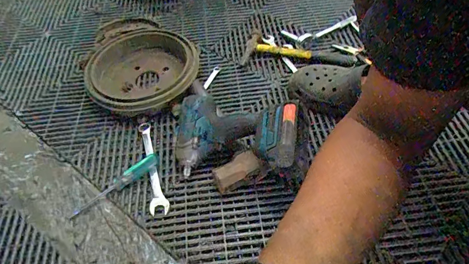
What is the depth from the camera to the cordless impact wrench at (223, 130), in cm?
54.4
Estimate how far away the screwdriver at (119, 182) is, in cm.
59.6
